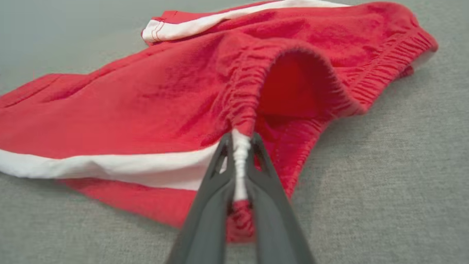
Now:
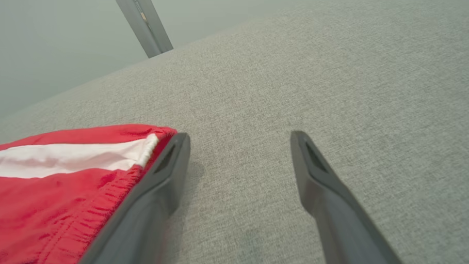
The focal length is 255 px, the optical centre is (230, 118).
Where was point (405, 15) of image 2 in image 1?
out of view
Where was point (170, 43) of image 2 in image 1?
out of view
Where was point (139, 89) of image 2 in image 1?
hidden
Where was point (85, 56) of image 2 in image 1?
out of view
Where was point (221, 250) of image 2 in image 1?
[404, 200]
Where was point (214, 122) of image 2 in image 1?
hidden
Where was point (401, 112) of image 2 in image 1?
out of view
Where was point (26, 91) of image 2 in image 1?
[133, 15]
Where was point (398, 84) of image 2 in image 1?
out of view
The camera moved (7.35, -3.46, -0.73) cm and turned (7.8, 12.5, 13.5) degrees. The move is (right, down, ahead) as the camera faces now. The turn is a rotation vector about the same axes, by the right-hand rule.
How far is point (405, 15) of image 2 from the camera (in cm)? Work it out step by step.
Same point in image 1: out of view, so can't triangulate
Depth by eye ≈ 28.0 cm
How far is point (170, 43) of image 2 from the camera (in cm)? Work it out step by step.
Same point in image 1: out of view, so can't triangulate
Depth by eye ≈ 69.1 cm
